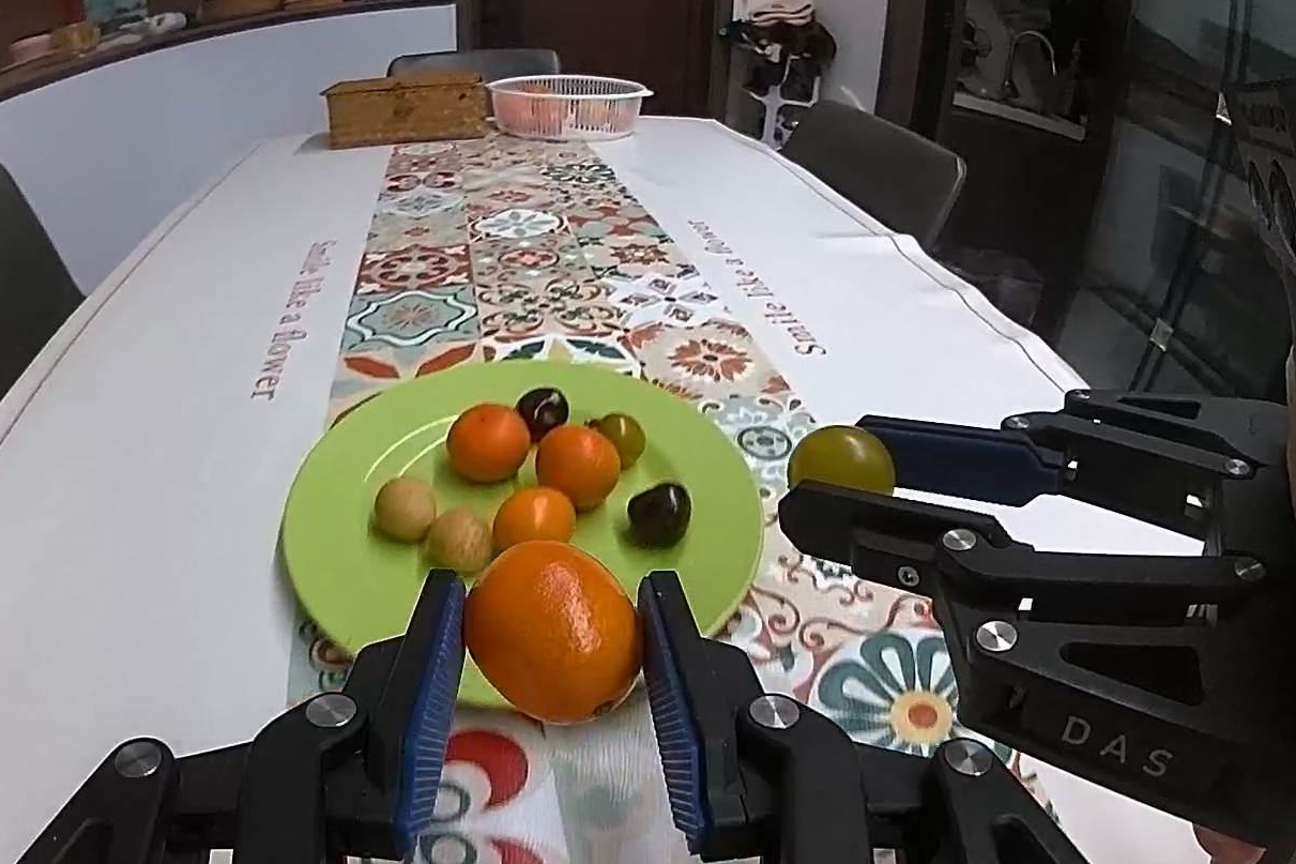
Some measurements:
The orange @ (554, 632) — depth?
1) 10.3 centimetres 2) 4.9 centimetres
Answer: 1
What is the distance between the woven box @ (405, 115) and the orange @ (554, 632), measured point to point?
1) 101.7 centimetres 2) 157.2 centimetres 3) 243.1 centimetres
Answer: 1
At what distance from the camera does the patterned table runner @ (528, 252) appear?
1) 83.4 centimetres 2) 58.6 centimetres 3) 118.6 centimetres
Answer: 2
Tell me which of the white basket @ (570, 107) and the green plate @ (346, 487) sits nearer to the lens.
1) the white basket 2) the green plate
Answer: 2
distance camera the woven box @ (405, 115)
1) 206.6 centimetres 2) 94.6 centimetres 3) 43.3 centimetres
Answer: 2
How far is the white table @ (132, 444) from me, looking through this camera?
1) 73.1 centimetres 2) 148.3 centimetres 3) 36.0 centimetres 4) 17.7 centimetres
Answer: 3
